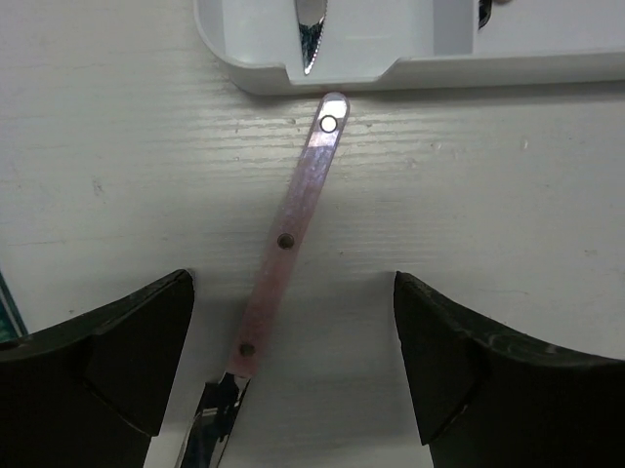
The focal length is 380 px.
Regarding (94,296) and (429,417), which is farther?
(94,296)

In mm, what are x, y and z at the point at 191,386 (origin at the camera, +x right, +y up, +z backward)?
(-47, -62, -160)

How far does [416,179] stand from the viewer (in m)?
0.150

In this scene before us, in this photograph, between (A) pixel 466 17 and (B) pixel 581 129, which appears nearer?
(A) pixel 466 17

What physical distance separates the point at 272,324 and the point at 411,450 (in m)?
0.084

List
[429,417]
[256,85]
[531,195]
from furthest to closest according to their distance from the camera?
[531,195] → [256,85] → [429,417]

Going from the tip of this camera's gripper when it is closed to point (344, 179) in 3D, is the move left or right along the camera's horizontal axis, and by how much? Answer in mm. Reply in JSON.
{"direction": "right", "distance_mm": 21}

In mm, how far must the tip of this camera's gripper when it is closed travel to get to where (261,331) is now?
24

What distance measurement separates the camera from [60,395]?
7.1 cm

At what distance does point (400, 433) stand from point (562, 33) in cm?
17.1

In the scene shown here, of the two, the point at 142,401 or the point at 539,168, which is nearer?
the point at 142,401

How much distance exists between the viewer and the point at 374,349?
16.0 cm

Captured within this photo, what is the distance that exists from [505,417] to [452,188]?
10.4 cm

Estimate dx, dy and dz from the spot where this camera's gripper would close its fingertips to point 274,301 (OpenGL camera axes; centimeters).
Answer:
(-0.7, -0.9, -0.3)

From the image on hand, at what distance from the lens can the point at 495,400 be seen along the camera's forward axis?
0.066 metres

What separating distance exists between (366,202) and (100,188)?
104mm

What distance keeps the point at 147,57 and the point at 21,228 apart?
83 mm

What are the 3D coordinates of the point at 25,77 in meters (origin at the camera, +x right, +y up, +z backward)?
(-0.104, 0.060, -0.142)

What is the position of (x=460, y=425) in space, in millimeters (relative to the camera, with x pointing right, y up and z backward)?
(34, -41, -82)

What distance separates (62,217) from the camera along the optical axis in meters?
0.149

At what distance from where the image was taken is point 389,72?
0.396 ft

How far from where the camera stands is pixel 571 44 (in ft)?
0.459

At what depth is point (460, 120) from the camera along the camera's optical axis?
0.484 ft

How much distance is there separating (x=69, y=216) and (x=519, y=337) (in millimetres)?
157

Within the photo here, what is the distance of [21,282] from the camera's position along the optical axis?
0.500 feet

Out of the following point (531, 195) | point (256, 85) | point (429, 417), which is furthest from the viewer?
point (531, 195)

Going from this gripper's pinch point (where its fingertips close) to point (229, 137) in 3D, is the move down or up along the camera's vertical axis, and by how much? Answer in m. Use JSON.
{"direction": "up", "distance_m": 0.055}
